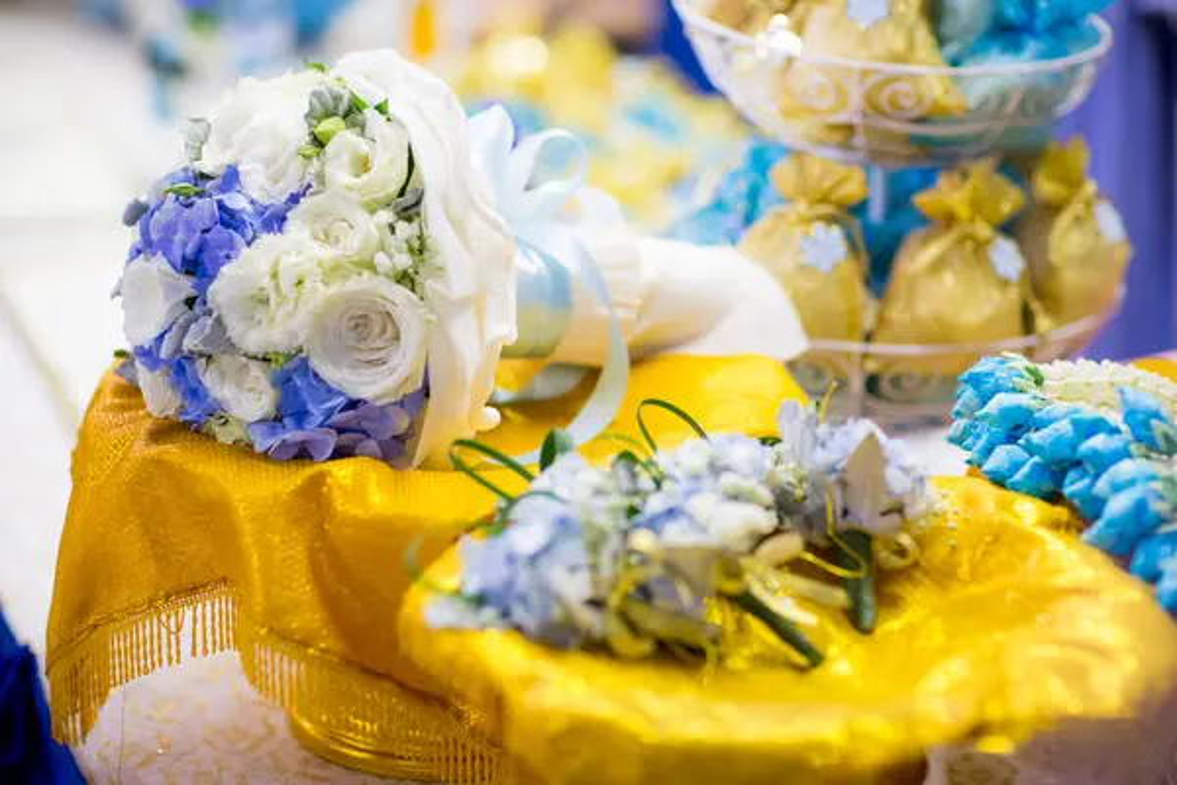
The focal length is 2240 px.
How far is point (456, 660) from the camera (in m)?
0.910
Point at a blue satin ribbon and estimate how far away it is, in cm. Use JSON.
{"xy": [546, 267], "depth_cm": 118.5}
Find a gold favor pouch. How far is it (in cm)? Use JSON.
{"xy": [958, 271], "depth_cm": 135.1}
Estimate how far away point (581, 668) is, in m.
0.900
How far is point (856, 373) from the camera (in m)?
1.371
